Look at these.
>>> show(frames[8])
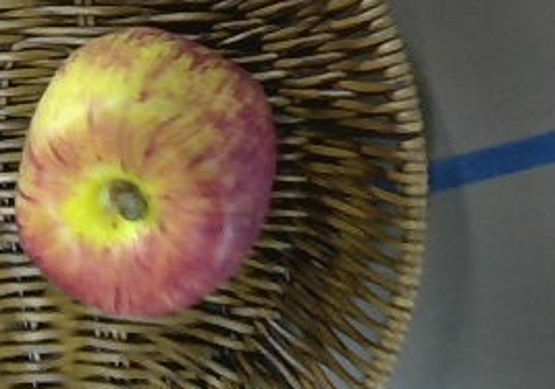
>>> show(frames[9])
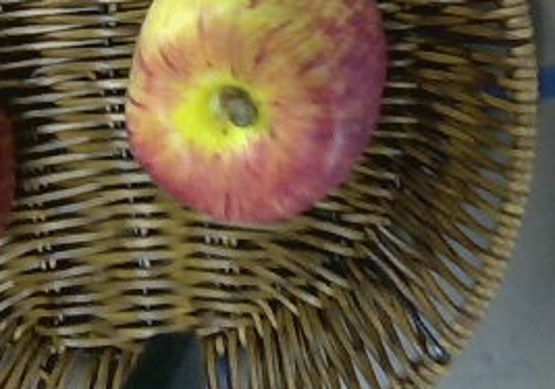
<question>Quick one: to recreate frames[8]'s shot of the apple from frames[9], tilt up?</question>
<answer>Yes</answer>
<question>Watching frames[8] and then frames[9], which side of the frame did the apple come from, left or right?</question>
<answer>Left</answer>
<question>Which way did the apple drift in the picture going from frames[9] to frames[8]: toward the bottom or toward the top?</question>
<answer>Toward the bottom</answer>
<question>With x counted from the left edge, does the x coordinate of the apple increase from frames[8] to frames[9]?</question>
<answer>Yes</answer>
